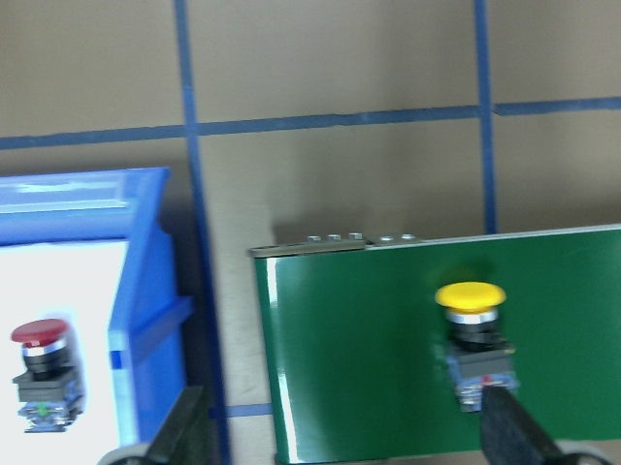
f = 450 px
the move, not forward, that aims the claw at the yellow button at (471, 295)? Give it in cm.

Correction is 9.0 centimeters to the right and 0.2 centimeters up.

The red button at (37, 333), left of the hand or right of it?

Left for the red button at (37, 333).

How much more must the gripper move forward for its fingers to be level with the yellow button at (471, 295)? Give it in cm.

About 13.6 centimeters.

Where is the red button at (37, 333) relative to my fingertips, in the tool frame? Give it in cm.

In the end effector's own frame, reaching the red button at (37, 333) takes a move of 21.0 centimeters to the left, 3.1 centimeters down and 15.5 centimeters forward.

